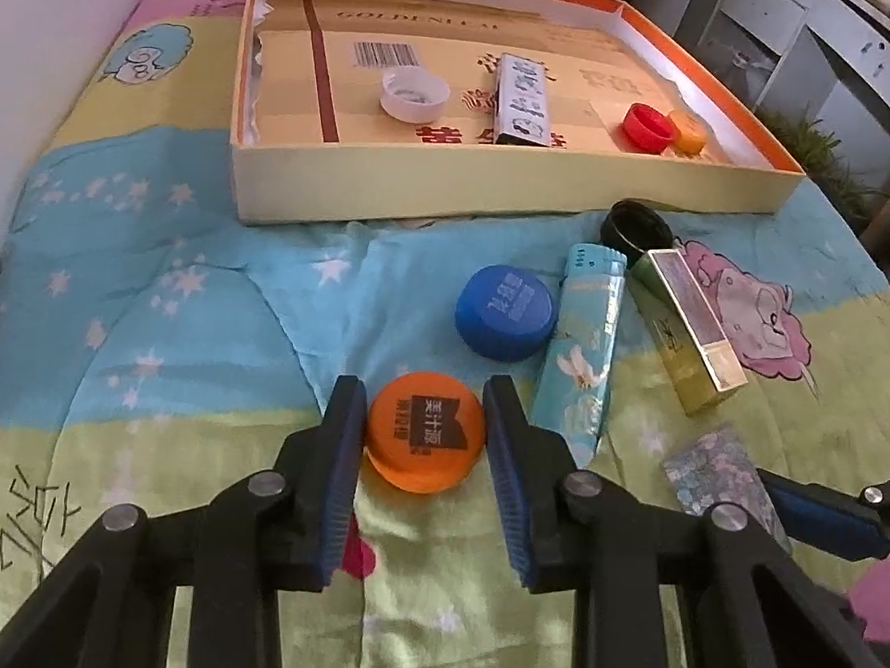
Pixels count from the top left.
A gripper closing on the round blue plastic bottle cap seen at x=505, y=312 needs an opening of about 1.2 inches.
